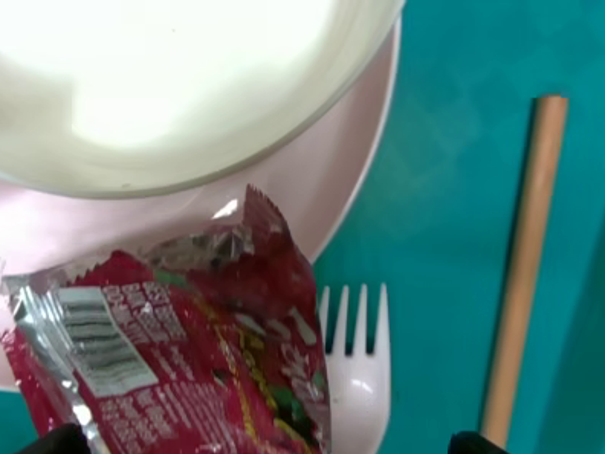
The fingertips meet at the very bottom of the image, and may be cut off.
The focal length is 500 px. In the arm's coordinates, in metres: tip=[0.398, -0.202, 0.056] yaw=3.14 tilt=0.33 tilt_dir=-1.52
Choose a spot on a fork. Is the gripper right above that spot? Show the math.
Fork: pixel (356, 369)
Going straight down, the gripper lands at: (265, 429)
Offset right in the picture: about 0.025 m
Offset up in the picture: about 0.000 m
Picture right, in the arm's axes = (cos(yaw), sin(yaw)) = (cos(3.14), sin(3.14)) = (-1.000, 0.002)
Picture up, in the arm's axes = (-sin(yaw), cos(yaw)) = (-0.002, -1.000)
Move = offset right * picture right + offset up * picture up = 0.025 * (-1.000, 0.002) + 0.000 * (-0.002, -1.000) = (-0.025, 0.000) m
Target = tip + move = (0.398, -0.202) + (-0.025, 0.000) = (0.373, -0.202) m
Length of the move = sqrt((-0.025)^2 + 0.000^2) = 0.025 m
Lined up (within 0.02 m)? 0.025 >= 0.02, so no
